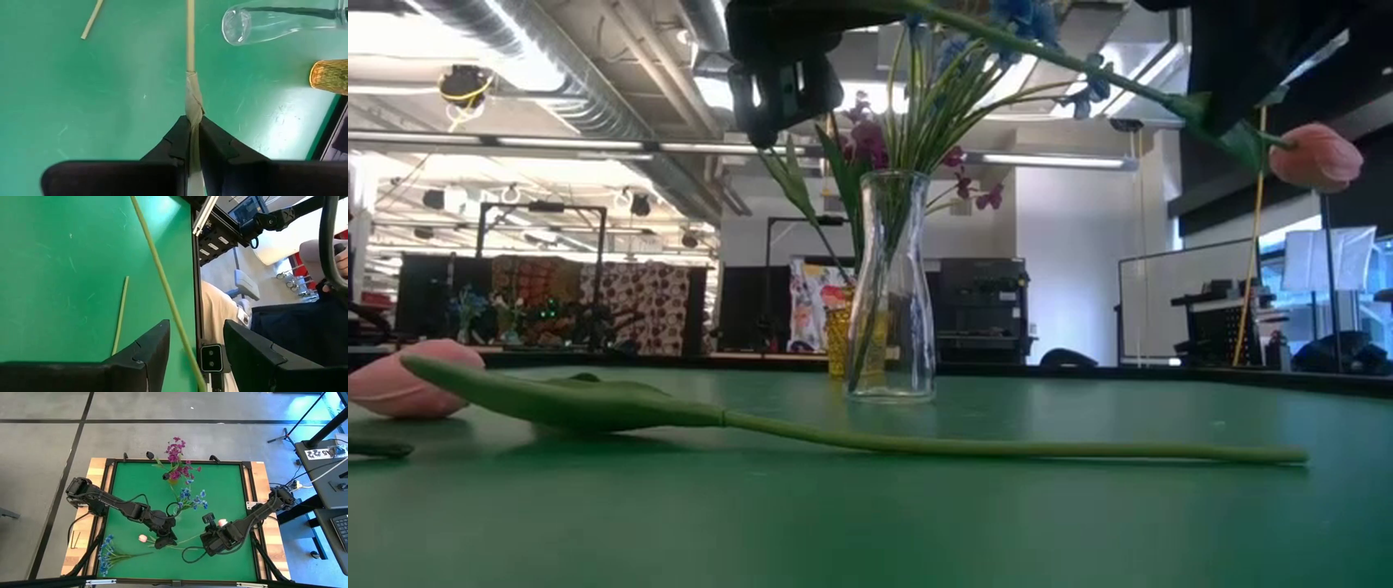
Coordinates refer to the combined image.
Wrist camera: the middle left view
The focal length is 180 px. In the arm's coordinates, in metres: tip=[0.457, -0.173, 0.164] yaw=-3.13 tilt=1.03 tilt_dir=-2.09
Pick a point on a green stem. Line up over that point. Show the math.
Green stem: pixel (168, 294)
Where the gripper would land: (98, 358)
Error right in the image ~ 0.102 m
Error up in the image ~ 0.124 m
Image right, in the arm's axes = (cos(yaw), sin(yaw)) = (cos(-3.13), sin(-3.13)) = (-1.000, -0.012)
Image up, in the arm's axes = (-sin(yaw), cos(yaw)) = (0.012, -1.000)
Move = error right * image right + error up * image up = 0.102 * (-1.000, -0.012) + 0.124 * (0.012, -1.000) = (-0.101, -0.125) m
Goal = tip + move = (0.457, -0.173) + (-0.101, -0.125) = (0.356, -0.298) m
Distance to move = sqrt((-0.101)**2 + (-0.125)**2) = 0.161 m
Lined up before moving (within 0.02 m)? 0.161 >= 0.02, so no
